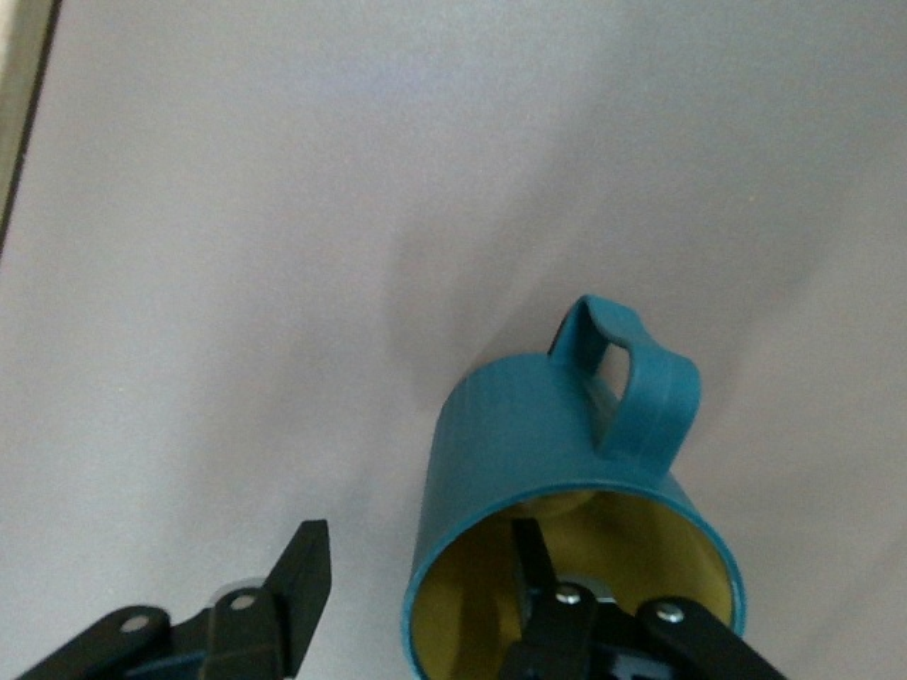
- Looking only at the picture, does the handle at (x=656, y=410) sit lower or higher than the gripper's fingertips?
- In the picture, the handle at (x=656, y=410) appears higher than the gripper's fingertips.
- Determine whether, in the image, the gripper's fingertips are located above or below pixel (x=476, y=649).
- In the image, the gripper's fingertips are above pixel (x=476, y=649).
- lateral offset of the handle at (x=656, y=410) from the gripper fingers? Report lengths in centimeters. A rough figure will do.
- Estimate: 5 cm to the right.
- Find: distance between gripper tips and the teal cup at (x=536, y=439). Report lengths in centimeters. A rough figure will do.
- The fingertips are 6 cm from the teal cup at (x=536, y=439).
